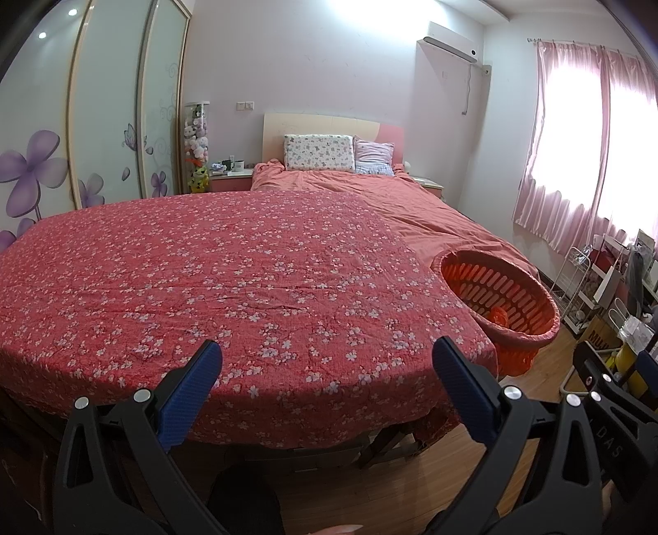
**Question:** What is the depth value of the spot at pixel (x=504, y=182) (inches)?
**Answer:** 92 in.

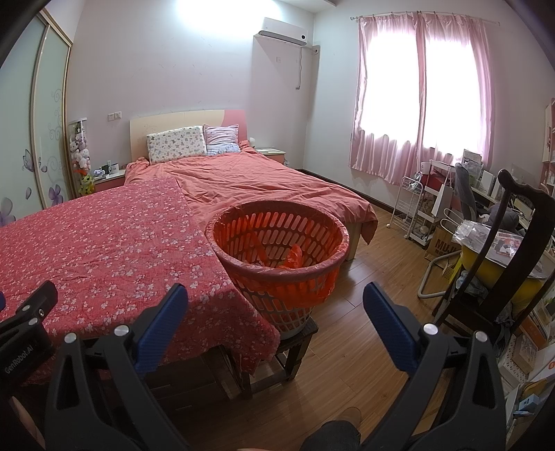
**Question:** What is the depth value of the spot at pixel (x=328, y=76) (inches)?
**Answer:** 101 in.

